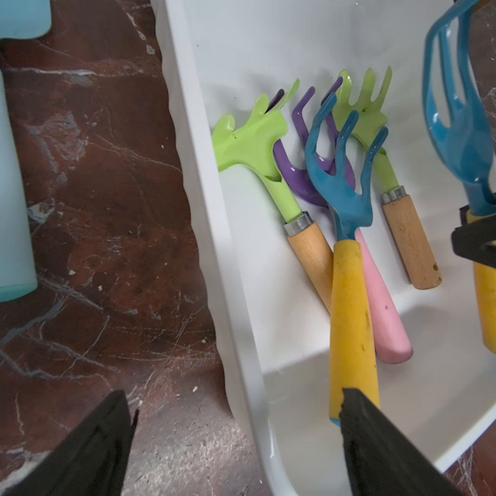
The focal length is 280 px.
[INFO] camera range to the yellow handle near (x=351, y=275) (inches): 6.8
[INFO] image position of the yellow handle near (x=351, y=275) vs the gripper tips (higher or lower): higher
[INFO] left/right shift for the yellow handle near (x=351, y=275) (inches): right 2.8
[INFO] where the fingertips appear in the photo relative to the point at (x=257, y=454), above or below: above
